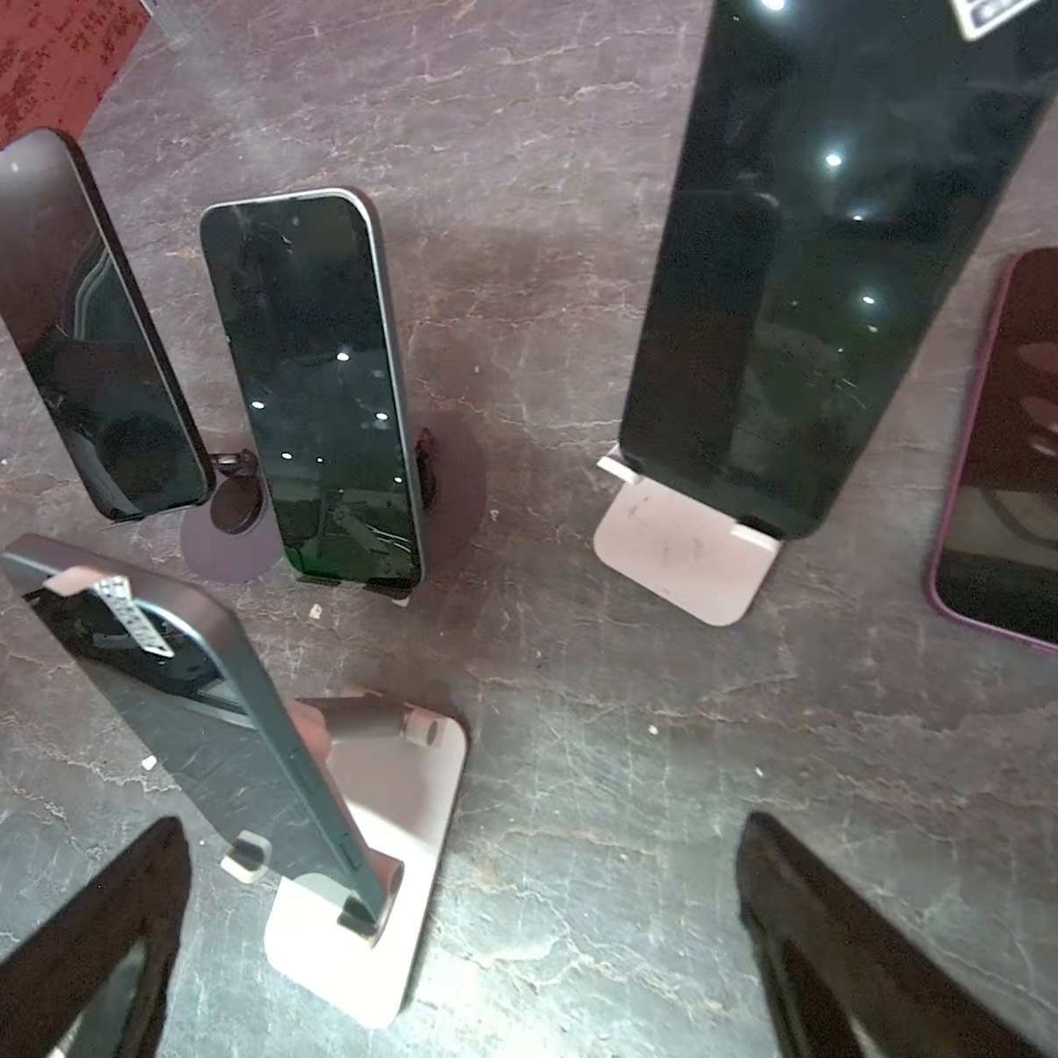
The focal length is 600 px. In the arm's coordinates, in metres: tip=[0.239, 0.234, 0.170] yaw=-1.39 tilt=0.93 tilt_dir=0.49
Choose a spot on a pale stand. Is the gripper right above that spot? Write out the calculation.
Pale stand: at (680, 558)
Where the gripper would land: (606, 820)
Error right in the image ≈ 0.039 m
Error up in the image ≈ 0.093 m
Image right, in the arm's axes = (cos(yaw), sin(yaw)) = (cos(-1.39), sin(-1.39)) = (0.180, -0.984)
Image up, in the arm's axes = (-sin(yaw), cos(yaw)) = (0.984, 0.180)
Move = error right × image right + error up × image up = 0.039 × (0.180, -0.984) + 0.093 × (0.984, 0.180) = (0.099, -0.022) m
Target = tip + move = (0.239, 0.234) + (0.099, -0.022) = (0.338, 0.212) m
Length of the move = √(0.099² + (-0.022)²) = 0.101 m
Lined up (within 0.02 m)? 0.101 ≥ 0.02, so no
